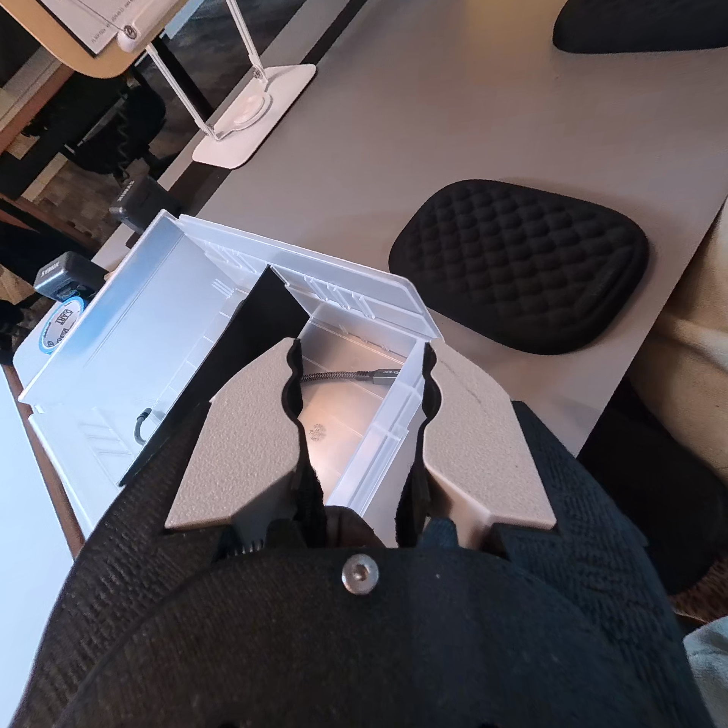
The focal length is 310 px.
Q1. Say the depth of the white stand at (x=252, y=114). [m] A rough figure will do. Leave out the unit.
A1. 0.50

Q2. Which is farther from the spot the photo was taken from, the black divider at (x=252, y=334) or point (x=296, y=25)?
A2. point (x=296, y=25)

Q3. Seen from the camera, which is farther off, point (x=264, y=19) or the grey table at (x=433, y=118)?
A3. point (x=264, y=19)

Q4. I want the one farther from the camera, the black quilted case at (x=520, y=264) or point (x=226, y=109).
A4. point (x=226, y=109)

Q5. How far is point (x=79, y=352) from me, looking through this camera? [m] A rough figure will do. Leave out the unit.
A5. 0.28

Q6. What's the depth to point (x=244, y=164)? [m] A rough figure will do. Leave out the unit.
A6. 0.47

Q7. How much is the distance from the black divider at (x=252, y=334) to the grey table at (x=433, y=118)? [m] A rough figure will do. Leave out the unit.
A7. 0.33

Q8. What's the camera's distance to point (x=264, y=87)? [m] A rough figure will do. Leave out the unit.
A8. 0.53

